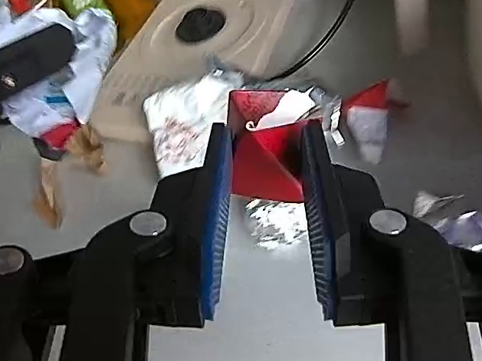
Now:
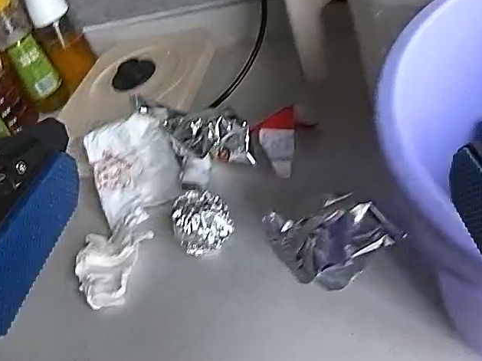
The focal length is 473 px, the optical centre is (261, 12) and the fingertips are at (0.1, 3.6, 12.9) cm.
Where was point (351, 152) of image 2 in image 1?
[446, 141]
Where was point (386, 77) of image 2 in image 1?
out of view
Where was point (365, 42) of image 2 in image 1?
[480, 21]
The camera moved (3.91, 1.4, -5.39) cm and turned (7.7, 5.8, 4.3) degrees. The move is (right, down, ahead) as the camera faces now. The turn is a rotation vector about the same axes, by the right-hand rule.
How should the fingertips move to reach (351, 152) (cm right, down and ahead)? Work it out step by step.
In image 1: (446, 141)
Lens distortion: too large to triangulate
Depth by eye ≈ 37.2 cm
Right of the camera ≈ 7.4 cm
Down from the camera ≈ 11.5 cm
From the fingertips = (right, down, depth) - fingertips = (7.4, 11.5, 37.2) - (0.1, 3.6, 12.9) = (7.3, 7.9, 24.3) cm
Between the fingers? no
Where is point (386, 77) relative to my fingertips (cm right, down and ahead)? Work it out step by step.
In image 1: out of view, so can't triangulate
Depth by eye ≈ 18.7 cm
Right of the camera ≈ 5.1 cm
Down from the camera ≈ 2.7 cm
From the fingertips = (right, down, depth) - fingertips = (5.1, 2.7, 18.7) - (0.1, 3.6, 12.9) = (5.0, -0.9, 5.8) cm
Between the fingers? no
